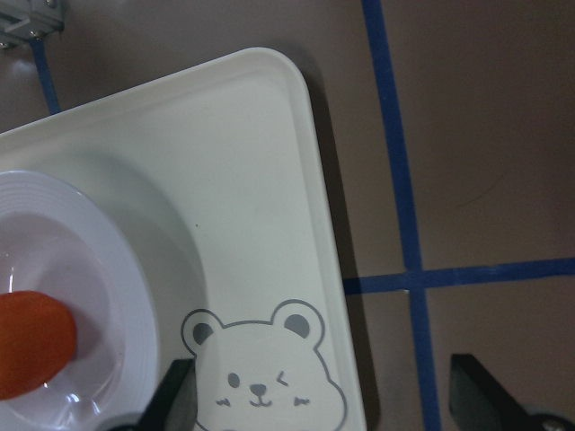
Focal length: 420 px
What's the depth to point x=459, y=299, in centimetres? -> 23
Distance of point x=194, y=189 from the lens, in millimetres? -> 276
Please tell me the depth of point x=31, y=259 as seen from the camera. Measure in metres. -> 0.33
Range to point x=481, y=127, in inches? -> 9
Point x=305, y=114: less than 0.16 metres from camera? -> No
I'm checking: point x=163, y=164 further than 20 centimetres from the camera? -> Yes
